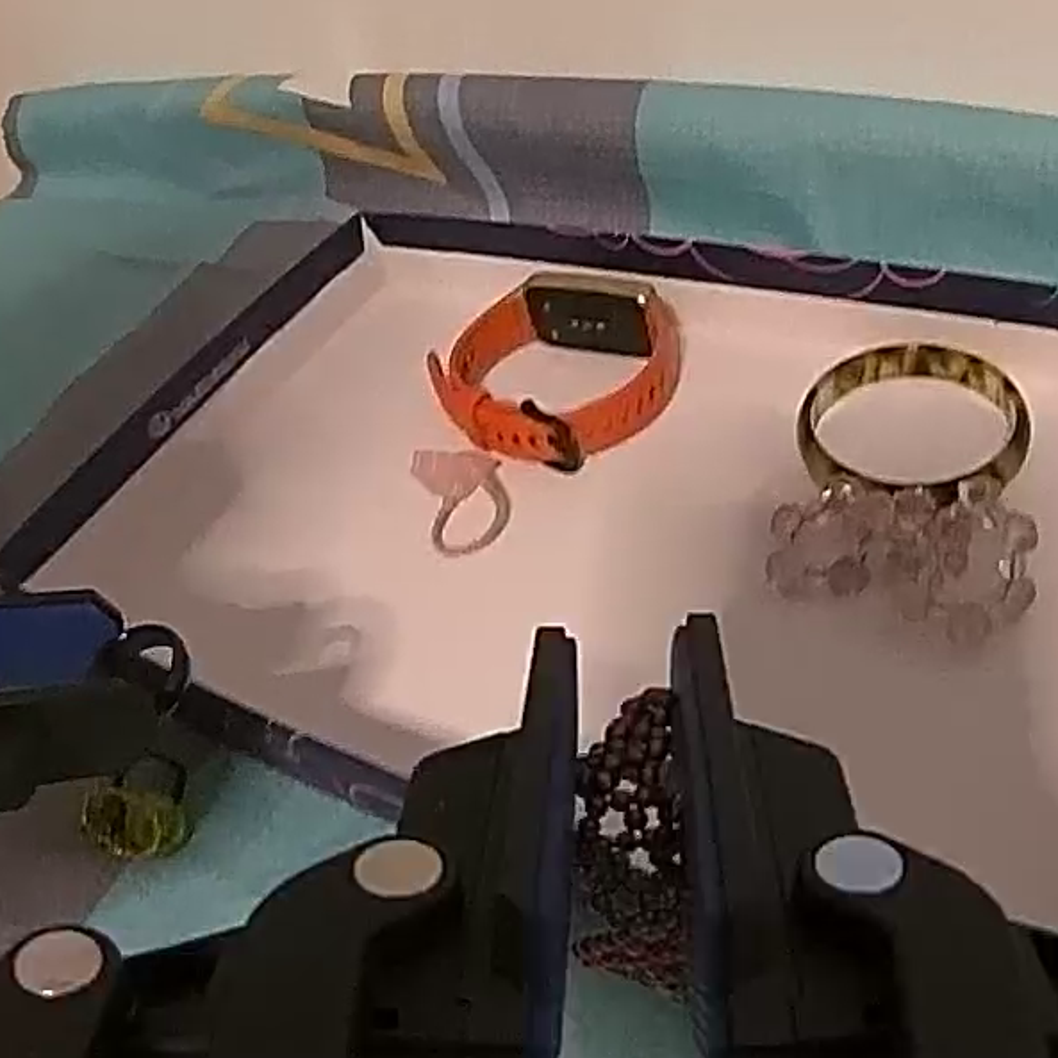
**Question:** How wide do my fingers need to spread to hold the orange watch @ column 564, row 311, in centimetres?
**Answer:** 6.9

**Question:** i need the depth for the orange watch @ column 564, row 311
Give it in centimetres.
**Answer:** 33.3

